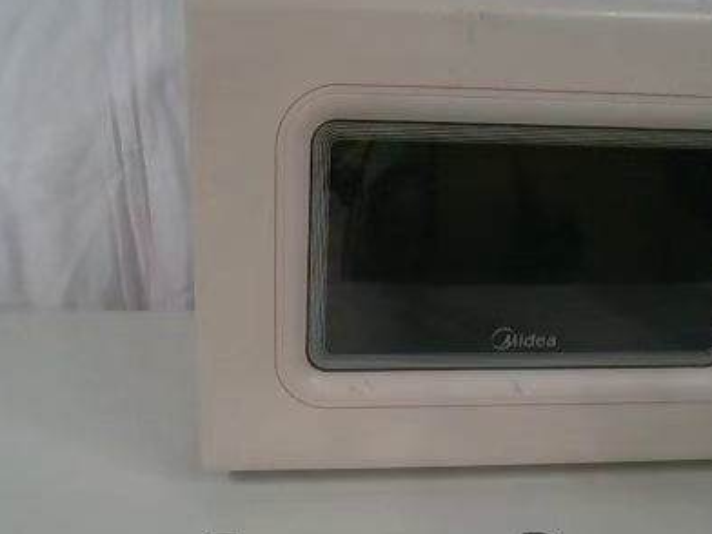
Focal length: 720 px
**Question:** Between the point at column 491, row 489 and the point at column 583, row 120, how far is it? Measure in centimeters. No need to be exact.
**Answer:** Around 20 centimetres.

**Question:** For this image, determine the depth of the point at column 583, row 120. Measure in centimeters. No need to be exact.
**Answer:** 33 centimetres or so.

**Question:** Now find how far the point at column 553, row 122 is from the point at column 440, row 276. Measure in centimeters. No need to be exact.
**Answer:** approx 9 centimetres

